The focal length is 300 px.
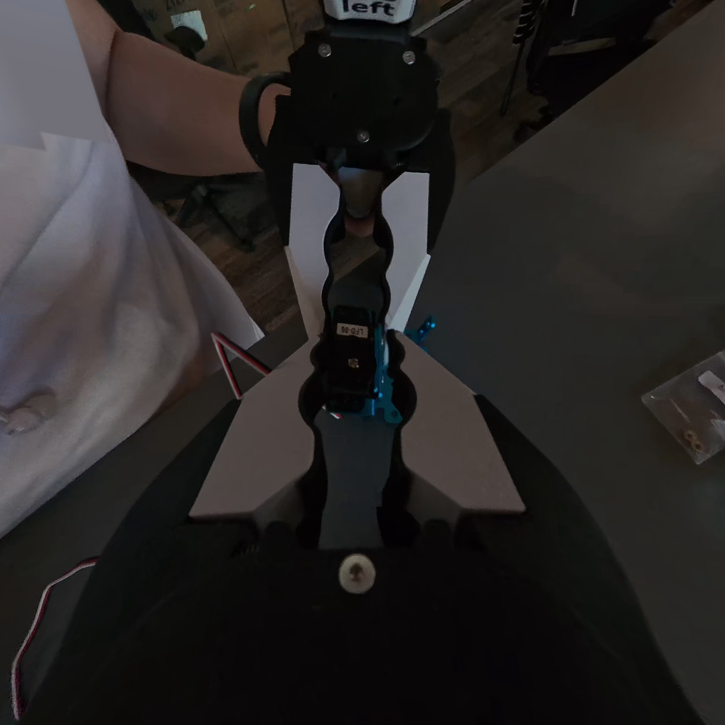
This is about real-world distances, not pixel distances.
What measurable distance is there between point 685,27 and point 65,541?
654mm

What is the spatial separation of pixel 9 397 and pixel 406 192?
225 mm

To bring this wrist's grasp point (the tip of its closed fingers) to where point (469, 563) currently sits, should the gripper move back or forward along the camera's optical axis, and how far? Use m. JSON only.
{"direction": "back", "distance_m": 0.102}

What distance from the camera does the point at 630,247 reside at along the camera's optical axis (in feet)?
0.688

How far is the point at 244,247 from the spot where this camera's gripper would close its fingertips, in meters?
1.676

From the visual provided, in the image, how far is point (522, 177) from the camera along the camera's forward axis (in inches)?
9.61

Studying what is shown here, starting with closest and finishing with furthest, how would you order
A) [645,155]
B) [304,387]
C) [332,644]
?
[332,644]
[304,387]
[645,155]

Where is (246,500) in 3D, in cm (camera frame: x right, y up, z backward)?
(-2.5, -3.0, -6.5)

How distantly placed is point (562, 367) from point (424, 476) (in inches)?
6.14

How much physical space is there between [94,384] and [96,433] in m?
0.030

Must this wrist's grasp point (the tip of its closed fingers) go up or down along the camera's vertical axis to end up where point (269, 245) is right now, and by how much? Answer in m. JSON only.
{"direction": "up", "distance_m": 0.610}

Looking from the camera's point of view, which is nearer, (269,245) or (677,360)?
(677,360)

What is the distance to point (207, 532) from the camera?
6.0 cm

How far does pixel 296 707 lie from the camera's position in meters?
0.038

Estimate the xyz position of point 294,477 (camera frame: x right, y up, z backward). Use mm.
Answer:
(-16, -26, -70)

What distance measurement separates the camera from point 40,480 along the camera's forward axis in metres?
0.170

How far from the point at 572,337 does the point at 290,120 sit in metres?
0.200

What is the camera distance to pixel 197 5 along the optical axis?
1.498 meters

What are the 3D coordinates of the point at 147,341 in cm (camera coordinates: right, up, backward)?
(-13.7, 1.4, -19.5)

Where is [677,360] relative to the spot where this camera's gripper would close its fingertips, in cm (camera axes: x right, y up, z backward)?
(18.5, -1.2, -2.4)

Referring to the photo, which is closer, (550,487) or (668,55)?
(550,487)

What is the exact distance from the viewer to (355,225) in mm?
222

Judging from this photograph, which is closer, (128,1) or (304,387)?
(304,387)

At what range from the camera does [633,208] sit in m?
0.221

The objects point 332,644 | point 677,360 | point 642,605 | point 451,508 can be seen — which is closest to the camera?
point 332,644

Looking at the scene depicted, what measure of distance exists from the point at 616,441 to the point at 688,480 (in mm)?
34

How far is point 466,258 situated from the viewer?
8.63 inches
